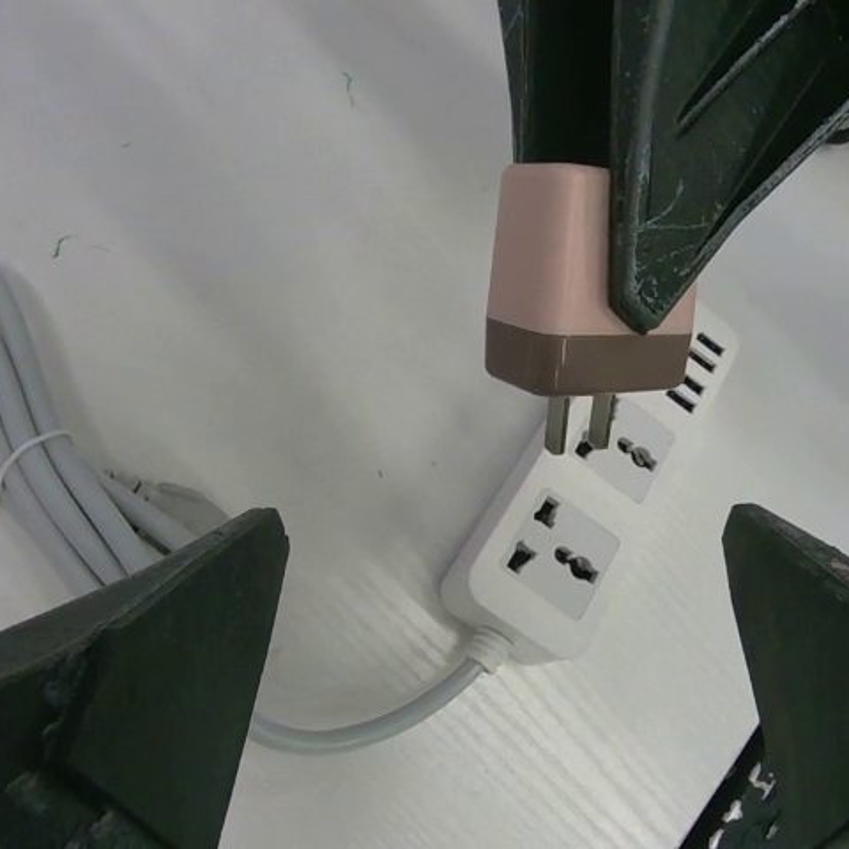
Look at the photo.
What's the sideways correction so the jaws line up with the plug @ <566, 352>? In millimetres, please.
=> Just about 12 millimetres right.
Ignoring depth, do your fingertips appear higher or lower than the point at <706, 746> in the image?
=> The fingertips are higher in the image.
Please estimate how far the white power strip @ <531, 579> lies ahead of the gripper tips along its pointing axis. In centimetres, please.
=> About 4.2 centimetres along the axis.
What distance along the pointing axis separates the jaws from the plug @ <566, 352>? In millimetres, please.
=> Around 24 millimetres to go.
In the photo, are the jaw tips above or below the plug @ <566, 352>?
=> In the photo, the jaw tips are below the plug @ <566, 352>.
